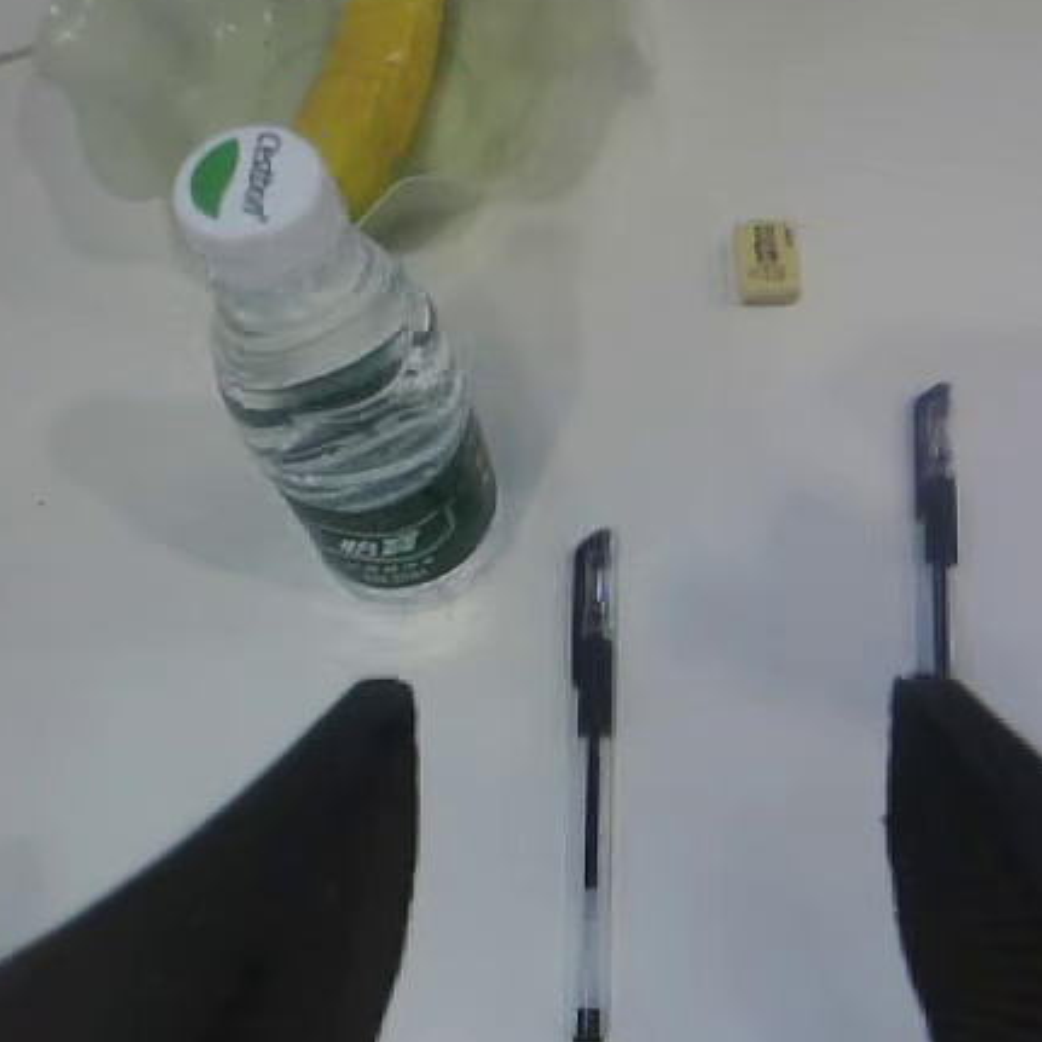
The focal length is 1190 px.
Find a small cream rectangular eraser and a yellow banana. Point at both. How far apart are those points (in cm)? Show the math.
Small cream rectangular eraser: pixel (765, 259), depth ≈ 44.2 cm
Yellow banana: pixel (378, 39), depth ≈ 46.4 cm
Gap across the image ≈ 17.3 cm
Depth gap = 46.4 - 44.2 = 2.2 cm
Distance = sqrt(gap across the image^2 + depth gap^2) = sqrt(17.3^2 + 2.2^2) = 17.4 cm
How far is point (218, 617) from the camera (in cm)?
39.1
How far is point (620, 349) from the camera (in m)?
0.438
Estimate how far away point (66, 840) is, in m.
0.359
